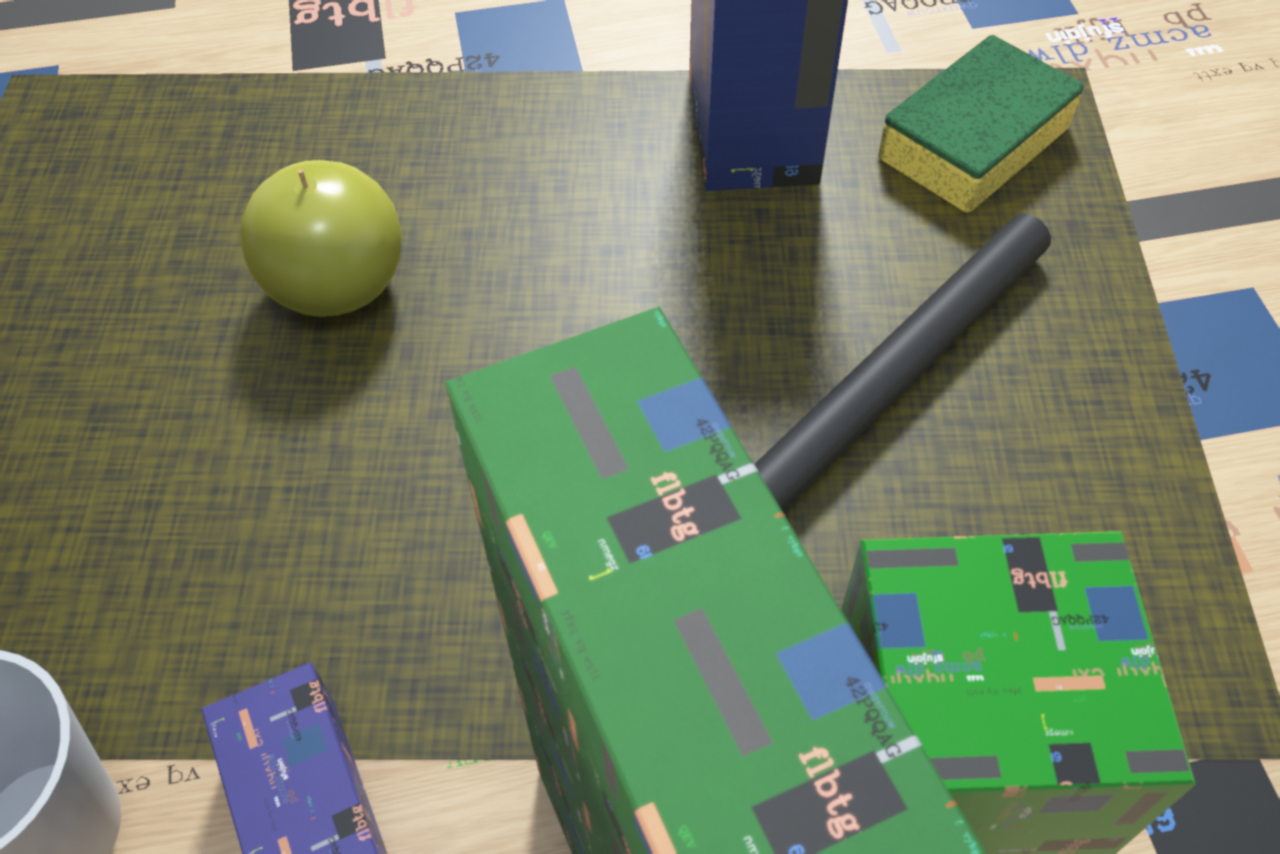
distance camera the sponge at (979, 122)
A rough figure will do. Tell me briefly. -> About 664mm from the camera.
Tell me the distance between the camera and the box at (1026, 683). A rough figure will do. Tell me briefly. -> It's about 295mm away.
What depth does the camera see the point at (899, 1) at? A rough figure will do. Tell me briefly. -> Roughly 775mm.
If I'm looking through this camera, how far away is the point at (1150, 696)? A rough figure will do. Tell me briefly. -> Approximately 293mm.
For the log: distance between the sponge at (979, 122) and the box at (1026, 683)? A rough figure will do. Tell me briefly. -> Looks like 443mm.
